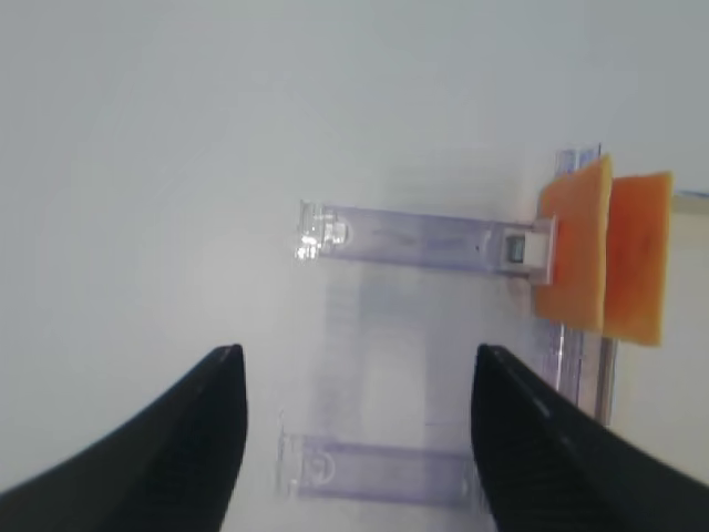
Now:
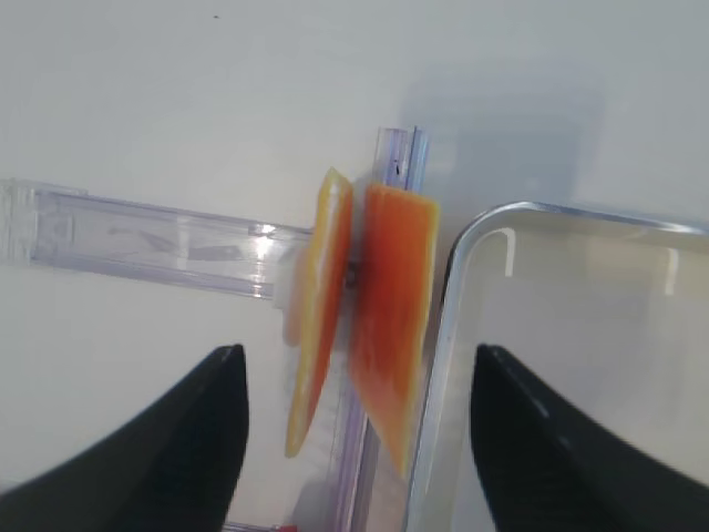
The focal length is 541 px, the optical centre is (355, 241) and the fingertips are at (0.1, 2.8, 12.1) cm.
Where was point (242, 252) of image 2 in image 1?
[467, 241]
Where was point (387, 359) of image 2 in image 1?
[626, 281]
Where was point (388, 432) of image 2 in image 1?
[637, 324]
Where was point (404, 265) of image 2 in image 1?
[643, 216]
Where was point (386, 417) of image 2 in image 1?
[629, 316]
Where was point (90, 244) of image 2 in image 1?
[359, 242]
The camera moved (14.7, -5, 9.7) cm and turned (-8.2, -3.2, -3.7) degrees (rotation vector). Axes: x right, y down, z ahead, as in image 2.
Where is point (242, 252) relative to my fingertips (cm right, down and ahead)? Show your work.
Match in image 1: (467, 241)
Lens distortion: small
Without the rotation = (467, 241) rotated by (8.2, 3.2, 3.7) degrees = (502, 171)
Disparity in x = 502 - 242 = 260 px
Pixels from centre = 502 - 355 = 147 px
Depth = (focal length × move right - pixels from centre × move ahead) / disparity = (541 × 14.7 - 147 × 9.7) / 260 = (7952.7 - 1425.9) / 260 = 6526.8 / 260 = 25.1 cm
Right of the camera = (x - centre x) × depth / focal length = (242 - 355) × 25.1 / 541 = -5.2 cm
Down from the camera = (y - centre y) × depth / focal length = (252 - 241) × 25.1 / 541 = 0.5 cm
From the fingertips = (right, down, depth) - fingertips = (-5.2, 0.5, 25.1) - (0.1, 2.8, 12.1) = (-5.3, -2.3, 13.0) cm
Between the fingers? no
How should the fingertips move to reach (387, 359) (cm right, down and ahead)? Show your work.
Match in image 1: (626, 281)
Lens distortion: small
Without the rotation = (626, 281) rotated by (8.2, 3.2, 3.7) degrees = (663, 222)
Disparity in x = 663 - 387 = 276 px
Pixels from centre = 663 - 355 = 308 px
Depth = (focal length × move right - pixels from centre × move ahead) / disparity = (541 × 14.7 - 308 × 9.7) / 276 = (7952.7 - 2987.6) / 276 = 4965.1 / 276 = 18.0 cm
Right of the camera = (x - centre x) × depth / focal length = (387 - 355) × 18.0 / 541 = 1.1 cm
Down from the camera = (y - centre y) × depth / focal length = (359 - 241) × 18.0 / 541 = 3.9 cm
From the fingertips = (right, down, depth) - fingertips = (1.1, 3.9, 18.0) - (0.1, 2.8, 12.1) = (1.0, 1.1, 5.9) cm
Between the fingers? no
